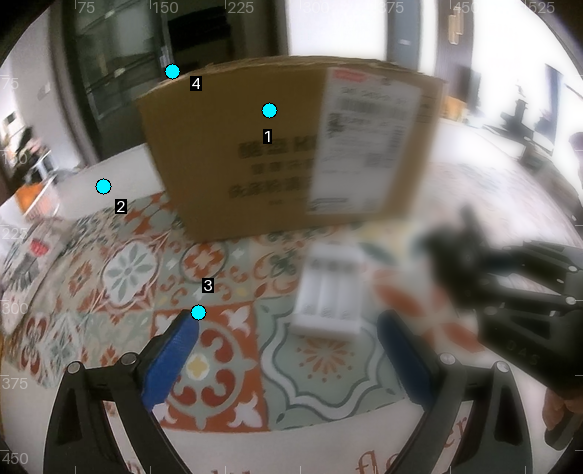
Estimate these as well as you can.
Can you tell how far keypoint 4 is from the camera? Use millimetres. Roughly 987 mm.
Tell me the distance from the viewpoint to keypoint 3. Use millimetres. Roughly 166 mm.
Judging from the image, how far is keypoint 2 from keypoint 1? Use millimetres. Roughly 441 mm.
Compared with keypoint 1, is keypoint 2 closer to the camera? No.
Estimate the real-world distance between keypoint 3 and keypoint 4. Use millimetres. Roughly 1519 mm.
